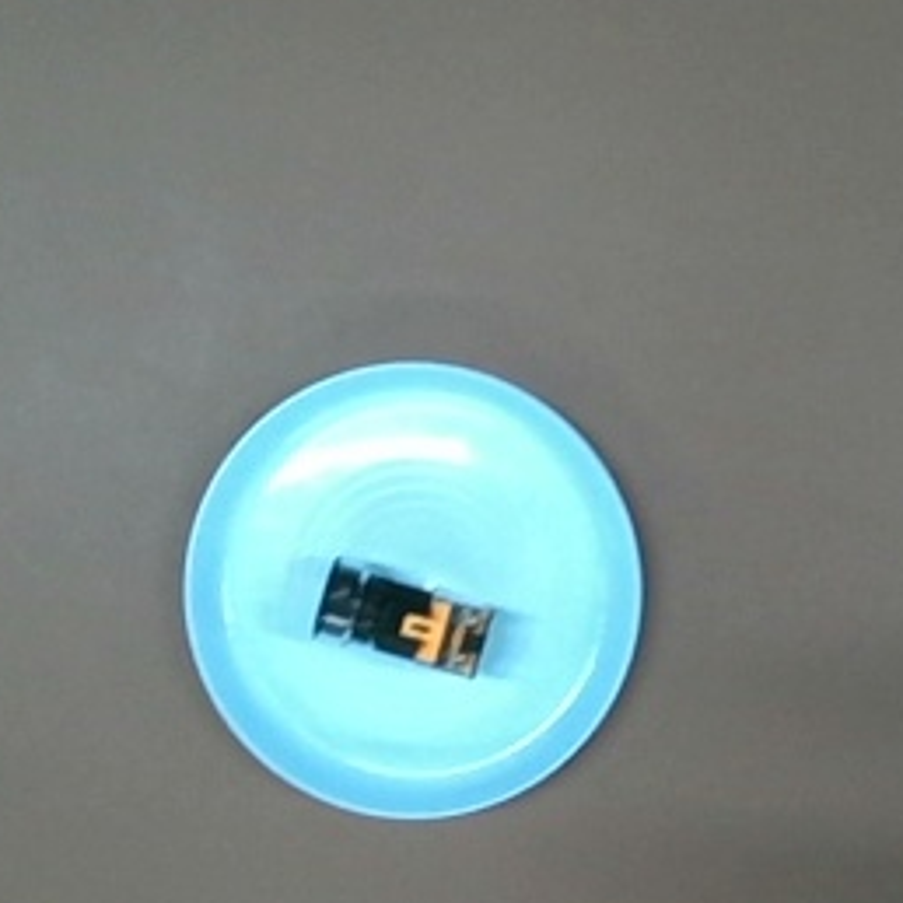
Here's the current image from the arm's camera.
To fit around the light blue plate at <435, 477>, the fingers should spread one hundred eighty-seven millimetres.
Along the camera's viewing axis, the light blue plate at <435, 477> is five hundred sixty-two millimetres out.
